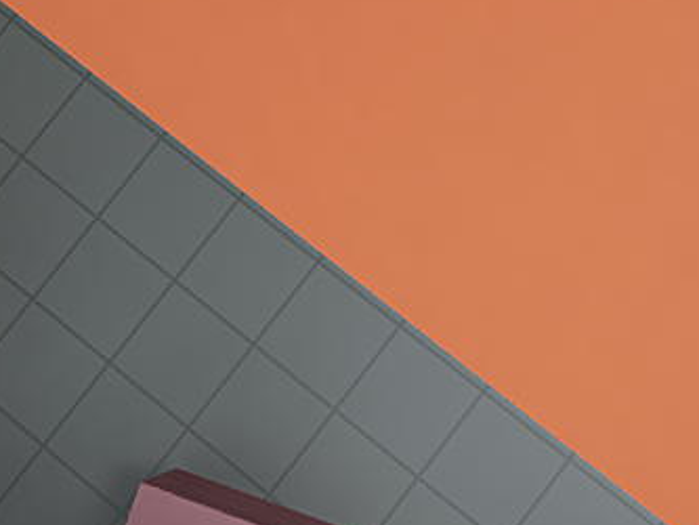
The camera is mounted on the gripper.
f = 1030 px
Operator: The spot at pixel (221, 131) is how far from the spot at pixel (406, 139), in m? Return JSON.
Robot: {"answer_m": 0.059}
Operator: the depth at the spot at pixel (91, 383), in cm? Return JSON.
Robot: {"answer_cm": 33.0}
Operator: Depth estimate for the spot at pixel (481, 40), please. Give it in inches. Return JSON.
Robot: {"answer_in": 12.6}
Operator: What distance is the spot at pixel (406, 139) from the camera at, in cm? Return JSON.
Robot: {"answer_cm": 32.1}
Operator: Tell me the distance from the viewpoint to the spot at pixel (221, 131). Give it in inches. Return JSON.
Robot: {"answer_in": 13.0}
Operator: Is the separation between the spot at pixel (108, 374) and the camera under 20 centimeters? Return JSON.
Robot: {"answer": false}
